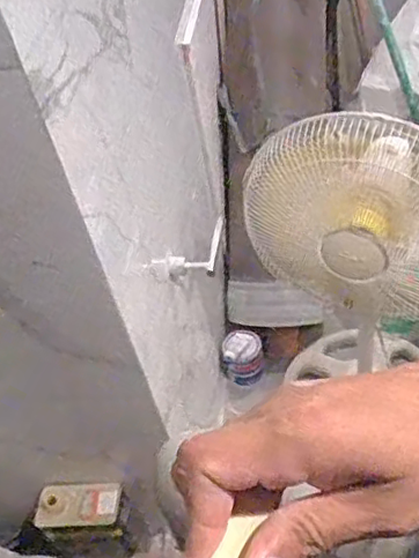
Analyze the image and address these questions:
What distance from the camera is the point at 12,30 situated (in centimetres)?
69.5

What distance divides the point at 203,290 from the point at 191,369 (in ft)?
0.974

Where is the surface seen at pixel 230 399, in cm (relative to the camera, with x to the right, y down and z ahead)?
(6.0, 32.7, 180.7)

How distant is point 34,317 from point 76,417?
13.63 inches

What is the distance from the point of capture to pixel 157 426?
4.271ft

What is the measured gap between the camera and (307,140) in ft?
3.623

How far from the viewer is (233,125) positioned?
5.822 feet

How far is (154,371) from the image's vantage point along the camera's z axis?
46.57 inches

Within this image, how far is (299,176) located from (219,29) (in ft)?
2.309

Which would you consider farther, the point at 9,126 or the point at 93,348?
the point at 93,348

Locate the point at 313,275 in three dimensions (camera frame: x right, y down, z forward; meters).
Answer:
(0.211, -0.007, 1.330)

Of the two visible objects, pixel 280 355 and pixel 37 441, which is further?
pixel 280 355

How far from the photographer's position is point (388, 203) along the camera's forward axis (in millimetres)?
1168

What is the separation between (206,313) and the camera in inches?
65.95

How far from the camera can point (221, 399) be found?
5.809 feet

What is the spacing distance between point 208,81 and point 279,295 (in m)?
0.584

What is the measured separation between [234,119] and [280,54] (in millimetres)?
215

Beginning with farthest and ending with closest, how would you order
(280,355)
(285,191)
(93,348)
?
(280,355) → (285,191) → (93,348)

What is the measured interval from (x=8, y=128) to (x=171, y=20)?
0.780 m

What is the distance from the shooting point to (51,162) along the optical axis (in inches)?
31.90

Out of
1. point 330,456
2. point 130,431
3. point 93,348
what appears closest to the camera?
point 330,456

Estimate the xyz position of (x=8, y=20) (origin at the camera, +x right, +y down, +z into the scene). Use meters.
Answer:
(-0.198, -0.258, 0.687)
